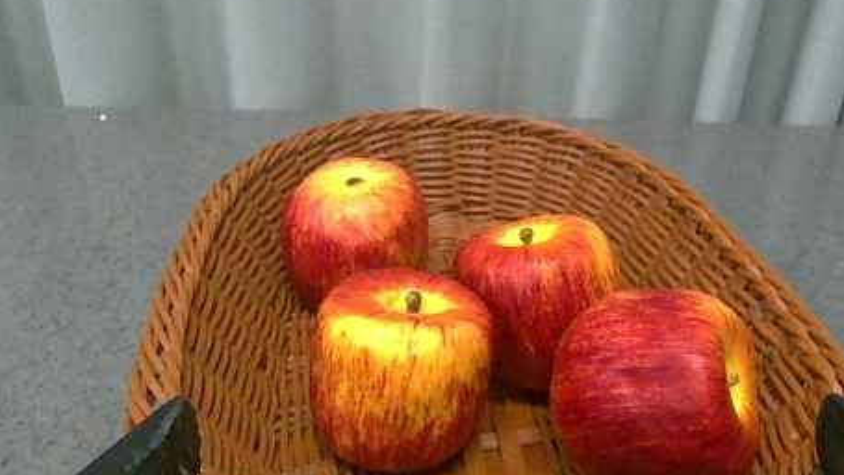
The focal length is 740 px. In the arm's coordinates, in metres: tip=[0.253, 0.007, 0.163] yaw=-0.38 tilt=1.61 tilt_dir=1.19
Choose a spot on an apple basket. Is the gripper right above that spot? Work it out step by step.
Apple basket: pixel (485, 128)
Where the gripper would land: below the picture
Gap right in the picture ~ 0.030 m
Gap up in the picture ~ 0.349 m
Picture right, in the arm's axes = (cos(yaw), sin(yaw)) = (cos(-0.38), sin(-0.38)) = (0.929, -0.371)
Picture up, in the arm's axes = (-sin(yaw), cos(yaw)) = (0.371, 0.929)
Move = gap right * picture right + gap up * picture up = 0.030 * (0.929, -0.371) + 0.349 * (0.371, 0.929) = (0.157, 0.313) m
New position = tip + move = (0.253, 0.007) + (0.157, 0.313) = (0.410, 0.320) m
Length of the move = sqrt(0.157**2 + 0.313**2) = 0.350 m
Lined up (within 0.02 m)? 0.350 >= 0.02, so no
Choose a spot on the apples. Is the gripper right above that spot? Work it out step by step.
Apples: pixel (401, 370)
Where the gripper would land: below the picture
Gap right in the picture ~ -0.013 m
Gap up in the picture ~ 0.117 m
Picture right, in the arm's axes = (cos(yaw), sin(yaw)) = (cos(-0.38), sin(-0.38)) = (0.929, -0.371)
Picture up, in the arm's axes = (-sin(yaw), cos(yaw)) = (0.371, 0.929)
Move = gap right * picture right + gap up * picture up = -0.013 * (0.929, -0.371) + 0.117 * (0.371, 0.929) = (0.031, 0.114) m
New position = tip + move = (0.253, 0.007) + (0.031, 0.114) = (0.284, 0.121) m
Length of the move = sqrt(0.031**2 + 0.114**2) = 0.118 m
Lined up (within 0.02 m)? 0.118 >= 0.02, so no
